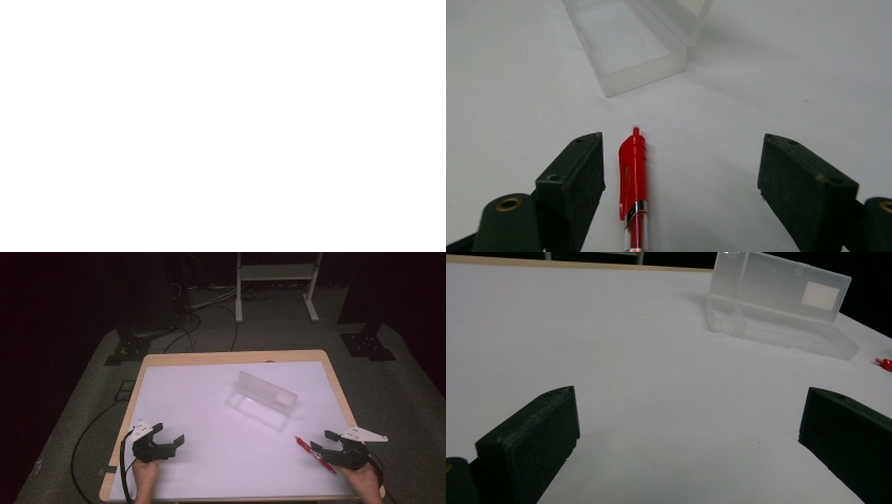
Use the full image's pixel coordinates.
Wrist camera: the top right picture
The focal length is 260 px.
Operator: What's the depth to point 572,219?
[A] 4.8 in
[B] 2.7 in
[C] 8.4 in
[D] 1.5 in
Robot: [B] 2.7 in
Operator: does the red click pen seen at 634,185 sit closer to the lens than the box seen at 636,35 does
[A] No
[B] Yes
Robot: [B] Yes
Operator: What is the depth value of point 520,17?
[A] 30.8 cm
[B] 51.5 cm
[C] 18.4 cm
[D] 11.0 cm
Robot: [A] 30.8 cm
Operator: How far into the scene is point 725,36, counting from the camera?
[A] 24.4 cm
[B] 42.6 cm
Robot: [A] 24.4 cm
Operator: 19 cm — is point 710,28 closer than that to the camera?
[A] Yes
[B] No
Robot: [B] No
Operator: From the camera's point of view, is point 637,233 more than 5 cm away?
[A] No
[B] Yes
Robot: [B] Yes
